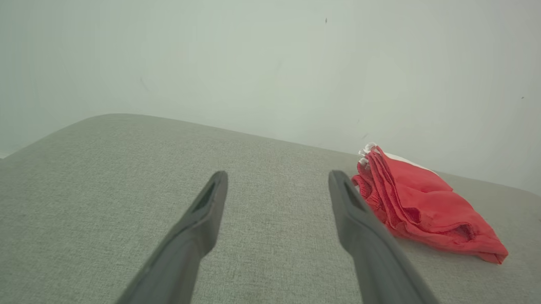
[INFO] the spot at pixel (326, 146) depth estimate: 70 cm
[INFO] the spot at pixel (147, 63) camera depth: 62 cm
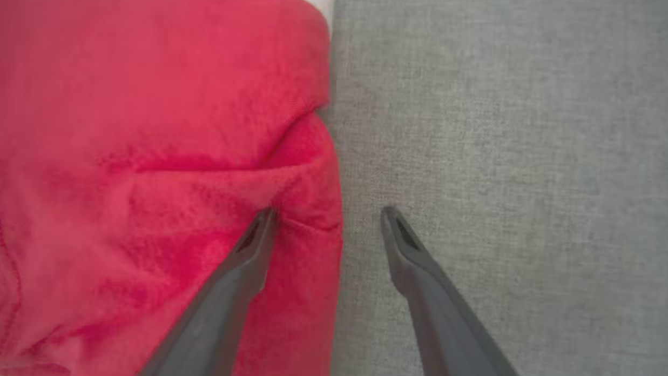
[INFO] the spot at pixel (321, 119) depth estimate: 11 cm
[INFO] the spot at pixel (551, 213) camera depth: 9 cm
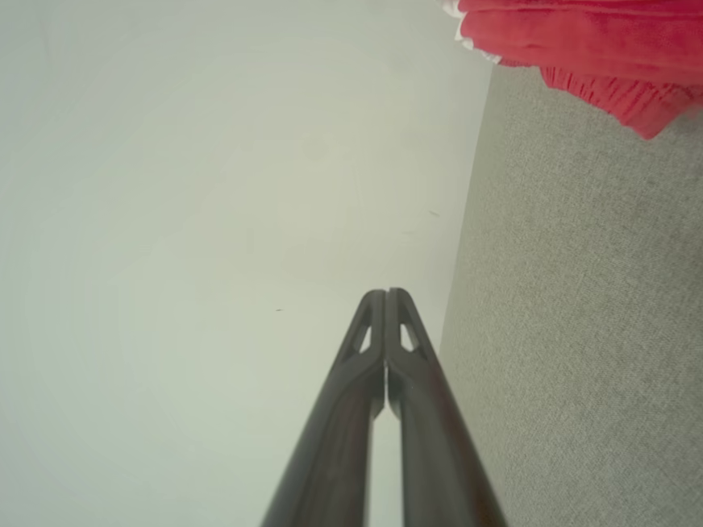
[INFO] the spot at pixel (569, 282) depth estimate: 21 cm
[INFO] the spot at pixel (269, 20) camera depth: 51 cm
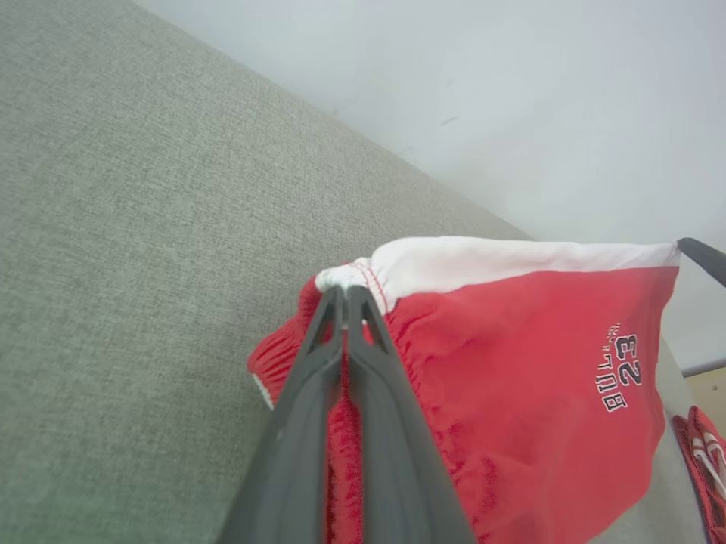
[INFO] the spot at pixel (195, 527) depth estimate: 11 cm
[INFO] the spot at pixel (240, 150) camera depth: 20 cm
